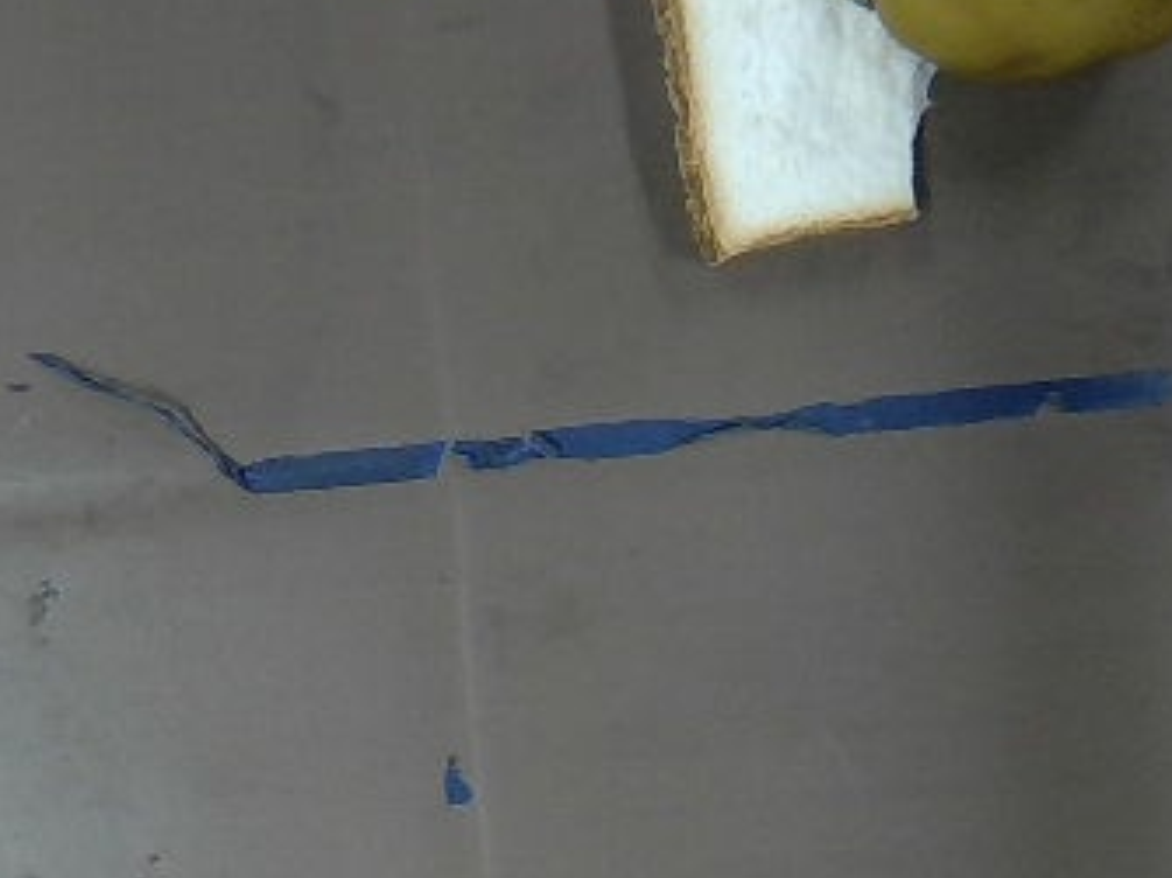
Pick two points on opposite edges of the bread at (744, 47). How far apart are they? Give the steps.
Actual size ≈ 5.8 cm
Edges: (666, 61), (879, 24)
Apparent size = √((879 - 666)² + (61 - 24)²) = 216 px
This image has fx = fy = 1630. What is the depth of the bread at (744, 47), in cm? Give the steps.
Distance = focal length · actual size / apparent size = 1630 · 5.8 / 216 = 43.8 cm
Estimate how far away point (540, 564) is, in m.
0.47
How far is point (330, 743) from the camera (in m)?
0.48
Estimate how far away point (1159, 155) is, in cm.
46.0
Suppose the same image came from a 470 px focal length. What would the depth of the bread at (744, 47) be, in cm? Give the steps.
Distance = focal length · actual size / apparent size = 470 · 5.8 / 216 = 12.6 cm
